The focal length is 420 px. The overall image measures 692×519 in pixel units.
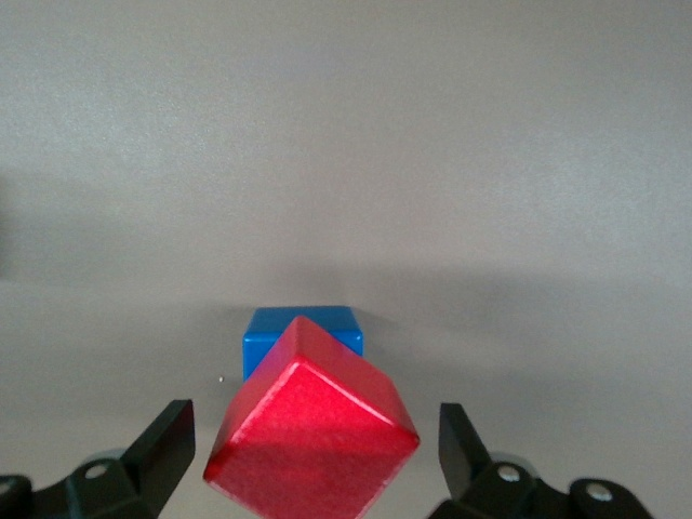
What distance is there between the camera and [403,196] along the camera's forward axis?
0.216 meters

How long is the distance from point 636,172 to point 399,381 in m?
0.172

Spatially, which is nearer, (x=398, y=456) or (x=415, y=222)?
(x=398, y=456)

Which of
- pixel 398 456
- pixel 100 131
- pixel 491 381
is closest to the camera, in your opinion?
pixel 398 456

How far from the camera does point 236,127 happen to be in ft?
0.672

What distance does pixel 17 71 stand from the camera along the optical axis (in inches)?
7.62

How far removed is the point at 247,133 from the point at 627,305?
0.228 metres

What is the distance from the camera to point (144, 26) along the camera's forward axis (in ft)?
0.642

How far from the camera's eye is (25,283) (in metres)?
0.205

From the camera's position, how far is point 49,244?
204mm

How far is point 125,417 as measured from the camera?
0.715 ft

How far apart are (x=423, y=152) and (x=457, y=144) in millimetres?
19

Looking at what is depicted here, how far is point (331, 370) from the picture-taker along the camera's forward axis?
12.8 cm

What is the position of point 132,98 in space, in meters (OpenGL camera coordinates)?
(-0.104, 0.078, -0.199)

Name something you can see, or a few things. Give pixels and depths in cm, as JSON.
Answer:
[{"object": "red block", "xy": [311, 443], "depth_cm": 12.4}, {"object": "blue cube", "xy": [270, 329], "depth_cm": 17.8}]

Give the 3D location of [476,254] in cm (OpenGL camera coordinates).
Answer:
(6.8, 0.4, -22.3)

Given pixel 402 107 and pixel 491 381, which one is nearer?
pixel 402 107

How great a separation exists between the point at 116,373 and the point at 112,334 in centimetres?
2.1
